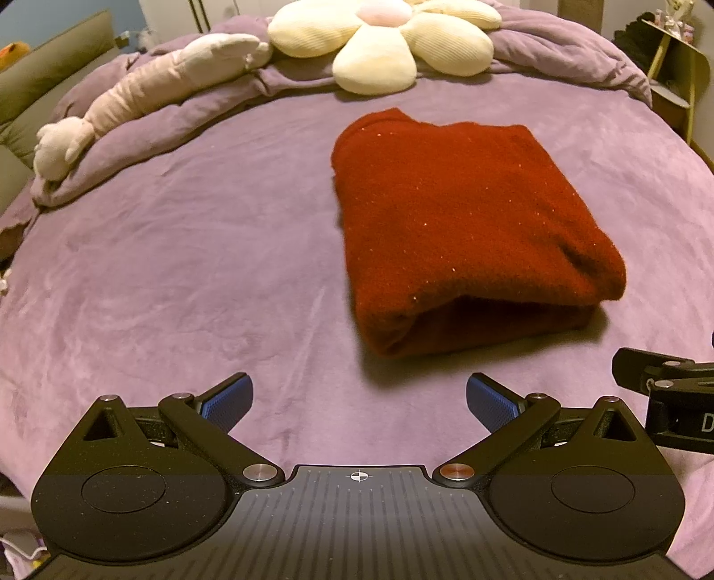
Pixel (x=220, y=52) — depth? (Unit: metres)
0.494 m
Could you estimate how far pixel (x=476, y=511) is from the camera? (Unit: metres)
0.049 m
Camera distance of pixel (x=97, y=252)? (Unit: metres)
0.413 m
What depth does the camera see pixel (x=154, y=461) at? (Unit: metres)
0.057 m
